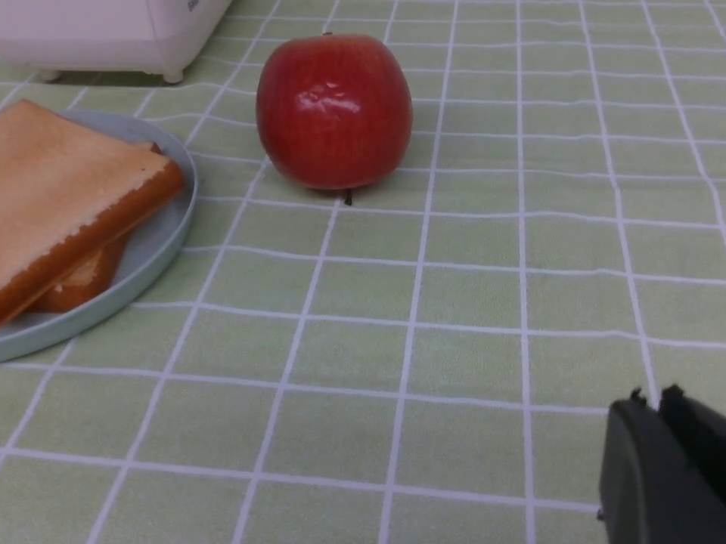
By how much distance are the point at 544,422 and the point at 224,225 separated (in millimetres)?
189

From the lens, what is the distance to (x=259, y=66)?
1.603 ft

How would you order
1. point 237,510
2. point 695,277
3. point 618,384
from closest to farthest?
point 237,510 < point 618,384 < point 695,277

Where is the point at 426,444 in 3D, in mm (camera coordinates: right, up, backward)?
(24, -64, -251)

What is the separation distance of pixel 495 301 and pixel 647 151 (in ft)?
0.502

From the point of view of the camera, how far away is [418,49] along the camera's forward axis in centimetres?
49.9

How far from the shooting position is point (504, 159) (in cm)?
38.8

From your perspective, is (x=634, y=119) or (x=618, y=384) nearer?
(x=618, y=384)

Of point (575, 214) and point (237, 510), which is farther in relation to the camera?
point (575, 214)

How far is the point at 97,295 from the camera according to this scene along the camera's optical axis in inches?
12.10

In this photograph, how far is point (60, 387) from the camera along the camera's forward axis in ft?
0.926

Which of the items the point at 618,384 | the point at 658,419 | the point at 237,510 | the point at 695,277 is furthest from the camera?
the point at 695,277

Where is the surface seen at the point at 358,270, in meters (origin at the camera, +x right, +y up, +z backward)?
(-0.002, 0.001, -0.324)

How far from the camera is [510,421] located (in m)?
0.256

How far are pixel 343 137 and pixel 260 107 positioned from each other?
1.88 inches

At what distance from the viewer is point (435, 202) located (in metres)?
0.362

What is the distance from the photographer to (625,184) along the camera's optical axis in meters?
0.364

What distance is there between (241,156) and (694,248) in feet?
0.814

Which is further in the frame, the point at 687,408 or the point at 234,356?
the point at 234,356

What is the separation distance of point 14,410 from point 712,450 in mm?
262

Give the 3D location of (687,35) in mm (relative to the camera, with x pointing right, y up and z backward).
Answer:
(233, 170, -491)

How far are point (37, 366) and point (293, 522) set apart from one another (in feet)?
0.440

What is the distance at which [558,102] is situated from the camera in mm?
432
